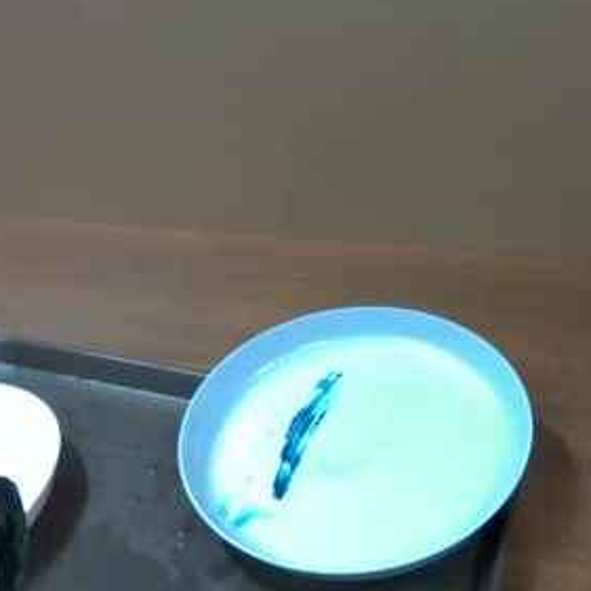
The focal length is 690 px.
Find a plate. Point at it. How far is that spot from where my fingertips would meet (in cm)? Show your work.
Where the fingertips would meet: pixel (351, 513), depth ≈ 9.5 cm
Plate: pixel (356, 434), depth ≈ 37.5 cm
Ahead = object depth − fingertip depth = 37.5 − 9.5 = 28.0 cm
Right of the fingertips ≈ 0.2 cm
Down from the fingertips ≈ 5.9 cm
Straight-line distance = √(ahead² + right² + down²) = √(28.0² + 0.2² + 5.9²) = 28.6 cm
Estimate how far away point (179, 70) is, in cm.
63.3
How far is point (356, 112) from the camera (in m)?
0.604
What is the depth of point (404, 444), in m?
0.366
